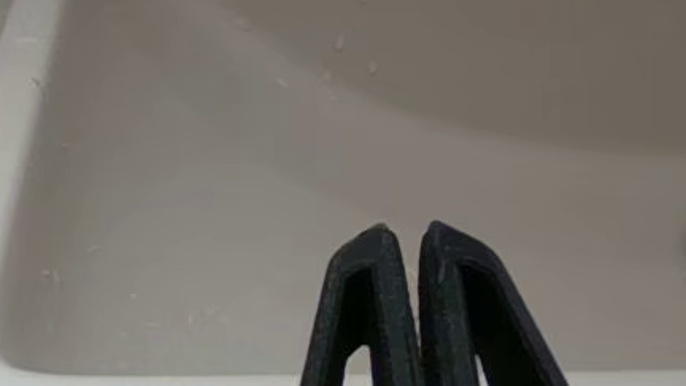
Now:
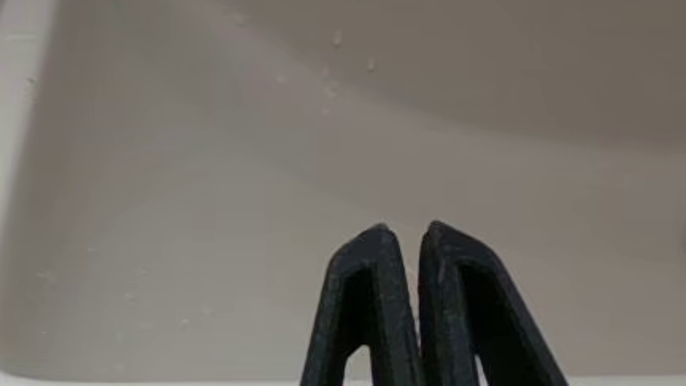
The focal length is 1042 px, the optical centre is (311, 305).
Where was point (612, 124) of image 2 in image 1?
[610, 128]
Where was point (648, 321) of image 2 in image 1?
[646, 322]
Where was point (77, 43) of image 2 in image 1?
[82, 47]
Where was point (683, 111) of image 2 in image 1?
[681, 116]
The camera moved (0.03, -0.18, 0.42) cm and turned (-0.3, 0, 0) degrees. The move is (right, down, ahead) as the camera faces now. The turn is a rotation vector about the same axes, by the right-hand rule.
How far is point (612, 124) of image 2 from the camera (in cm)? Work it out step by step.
In image 1: (610, 128)
Lens distortion: small
With the camera's turn undone = (610, 128) rotated by (0.3, 0, 0) degrees = (610, 122)
Shift in x = 610 − 612 = -2 px, too small to triangulate
Depth by eye ≈ 50.6 cm
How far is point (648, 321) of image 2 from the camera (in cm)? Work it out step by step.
In image 1: (646, 322)
Lens distortion: small
With the camera's turn undone = (646, 322) rotated by (0.3, 0, 0) degrees = (646, 317)
Shift in y = 317 − 321 = -4 px, too small to triangulate
Depth by eye ≈ 40.9 cm
